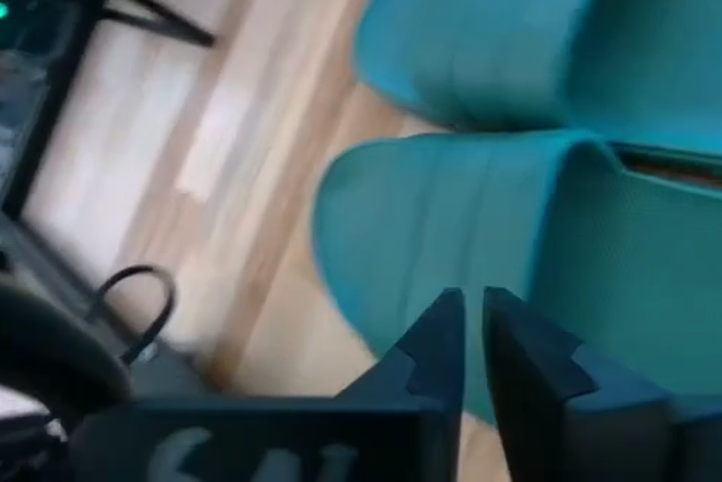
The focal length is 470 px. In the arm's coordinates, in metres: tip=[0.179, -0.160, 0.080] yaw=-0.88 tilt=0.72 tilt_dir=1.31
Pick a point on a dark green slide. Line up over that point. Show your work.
Dark green slide: at (719, 285)
Spot straight below the gripper: (548, 316)
Gap right in the picture ≈ 0.055 m
Gap up in the picture ≈ 0.009 m
Picture right, in the arm's axes = (cos(yaw), sin(yaw)) = (cos(-0.88), sin(-0.88)) = (0.637, -0.771)
Picture up, in the arm's axes = (-sin(yaw), cos(yaw)) = (0.771, 0.637)
Move = gap right × picture right + gap up × picture up = 0.055 × (0.637, -0.771) + 0.009 × (0.771, 0.637) = (0.042, -0.037) m
New position = tip + move = (0.179, -0.160) + (0.042, -0.037) = (0.221, -0.197) m
Length of the move = √(0.042² + (-0.037)²) = 0.056 m
Lined up before moving (within 0.02 m)? 0.056 ≥ 0.02, so no
